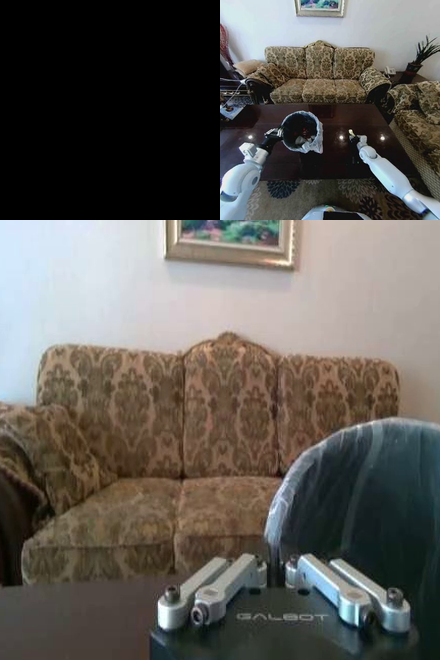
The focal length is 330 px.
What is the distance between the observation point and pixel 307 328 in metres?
2.152

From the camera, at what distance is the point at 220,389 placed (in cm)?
186.4

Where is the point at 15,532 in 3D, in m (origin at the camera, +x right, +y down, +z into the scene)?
(-0.739, 0.252, 1.286)

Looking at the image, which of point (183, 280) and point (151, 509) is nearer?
point (151, 509)

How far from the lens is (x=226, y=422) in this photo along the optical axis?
1854mm

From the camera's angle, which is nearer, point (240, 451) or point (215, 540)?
point (215, 540)

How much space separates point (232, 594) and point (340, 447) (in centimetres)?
15.4

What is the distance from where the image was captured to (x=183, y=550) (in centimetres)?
126.9

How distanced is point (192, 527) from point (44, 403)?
3.333 ft

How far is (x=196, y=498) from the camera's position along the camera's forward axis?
59.86 inches

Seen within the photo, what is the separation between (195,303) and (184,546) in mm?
1256

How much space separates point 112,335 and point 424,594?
2.080 m

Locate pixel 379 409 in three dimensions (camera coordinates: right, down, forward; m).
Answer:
(0.917, -0.136, 1.819)

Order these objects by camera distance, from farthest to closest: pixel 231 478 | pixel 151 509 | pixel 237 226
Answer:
pixel 237 226 > pixel 231 478 > pixel 151 509

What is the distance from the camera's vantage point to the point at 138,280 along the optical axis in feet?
6.766

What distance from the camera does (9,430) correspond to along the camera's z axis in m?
1.401

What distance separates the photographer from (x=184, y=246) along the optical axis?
2041 mm

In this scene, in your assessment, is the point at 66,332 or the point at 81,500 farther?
the point at 66,332

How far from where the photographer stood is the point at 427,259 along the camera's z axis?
2129 millimetres

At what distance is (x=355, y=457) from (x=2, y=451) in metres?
1.420

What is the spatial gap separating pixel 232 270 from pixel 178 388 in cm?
70.3

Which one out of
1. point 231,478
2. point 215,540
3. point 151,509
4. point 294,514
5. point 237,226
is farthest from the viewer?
point 237,226

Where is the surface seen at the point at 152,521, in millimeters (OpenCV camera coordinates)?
(-260, 239, 1328)
